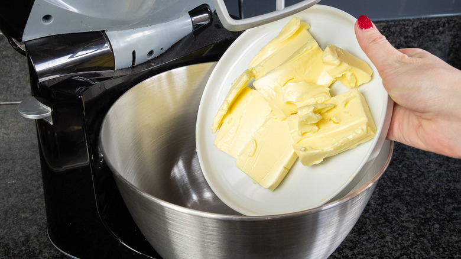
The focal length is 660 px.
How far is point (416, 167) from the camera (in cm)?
80.6
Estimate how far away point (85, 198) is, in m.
0.633
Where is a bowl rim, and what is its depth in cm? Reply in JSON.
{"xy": [236, 216], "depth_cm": 50.1}
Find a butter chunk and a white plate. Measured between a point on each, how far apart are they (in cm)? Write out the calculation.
Butter chunk: pixel (334, 128), depth ~ 57.3 cm
White plate: pixel (298, 177), depth ~ 61.8 cm
Difference across the image ~ 5.2 cm
Depth difference = 61.8 - 57.3 = 4.5 cm
Total distance = sqrt(difference across the image**2 + depth difference**2) = sqrt(5.2**2 + 4.5**2) = 6.9 cm
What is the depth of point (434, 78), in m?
0.561
